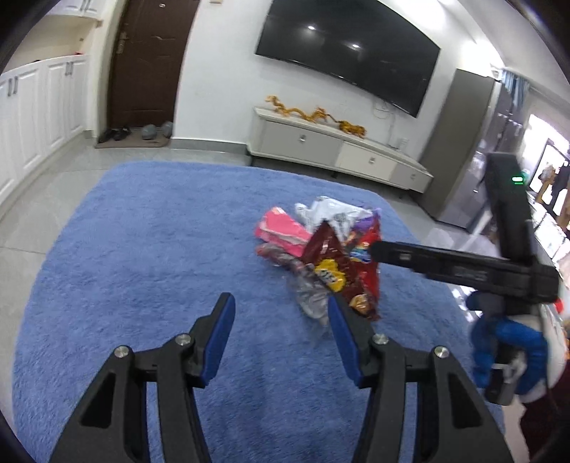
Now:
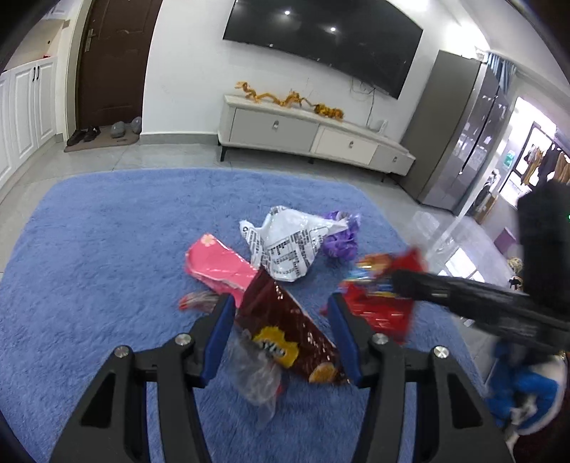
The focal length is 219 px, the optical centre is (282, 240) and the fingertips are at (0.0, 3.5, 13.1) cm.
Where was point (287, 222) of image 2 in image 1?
[329, 207]
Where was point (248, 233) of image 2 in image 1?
[303, 211]
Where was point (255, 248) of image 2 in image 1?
[308, 222]
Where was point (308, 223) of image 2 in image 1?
[345, 208]
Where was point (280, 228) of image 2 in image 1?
[324, 211]
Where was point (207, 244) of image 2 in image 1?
[276, 213]
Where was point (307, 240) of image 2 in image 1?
[344, 220]
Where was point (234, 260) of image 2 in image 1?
[295, 226]
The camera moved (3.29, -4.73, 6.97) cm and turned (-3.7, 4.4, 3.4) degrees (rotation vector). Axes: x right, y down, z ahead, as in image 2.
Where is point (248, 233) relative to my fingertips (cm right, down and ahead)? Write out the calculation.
Match in image 1: (303, 211)
Lens distortion: small
With the camera's turn undone = (303, 211) rotated by (3.7, -4.4, -3.4) degrees = (284, 196)
Disparity in y = 196 − 233 = -37 px
Pixels from centre = 196 − 240 = -44 px
Depth = (focal length × move down − pixels from centre × move ahead) / disparity = (219 × (-4.73) − (-44) × 6.97) / (-37) = (-1035.87 − (-306.68)) / (-37) = -729.19 / (-37) = 19.7 cm
Right of the camera = (x − centre x) × depth / focal length = (248 − 282) × 19.7 / 219 = -3.1 cm
Down from the camera = (y − centre y) × depth / focal length = (233 − 240) × 19.7 / 219 = -0.6 cm
From the fingertips = (right, down, depth) − fingertips = (-3.1, -0.6, 19.7) − (0.0, 3.5, 13.1) = (-3.1, -4.1, 6.6) cm
Between the fingers? no
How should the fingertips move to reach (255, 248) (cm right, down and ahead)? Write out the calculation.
Match in image 1: (308, 222)
Lens distortion: small
With the camera's turn undone = (308, 222) rotated by (3.7, -4.4, -3.4) degrees = (290, 207)
Disparity in y = 207 − 248 = -41 px
Pixels from centre = 207 − 240 = -33 px
Depth = (focal length × move down − pixels from centre × move ahead) / disparity = (219 × (-4.73) − (-33) × 6.97) / (-41) = (-1035.87 − (-230.01)) / (-41) = -805.86 / (-41) = 19.7 cm
Right of the camera = (x − centre x) × depth / focal length = (255 − 282) × 19.7 / 219 = -2.4 cm
Down from the camera = (y − centre y) × depth / focal length = (248 − 240) × 19.7 / 219 = 0.7 cm
From the fingertips = (right, down, depth) − fingertips = (-2.4, 0.7, 19.7) − (0.0, 3.5, 13.1) = (-2.4, -2.8, 6.6) cm
Between the fingers? no
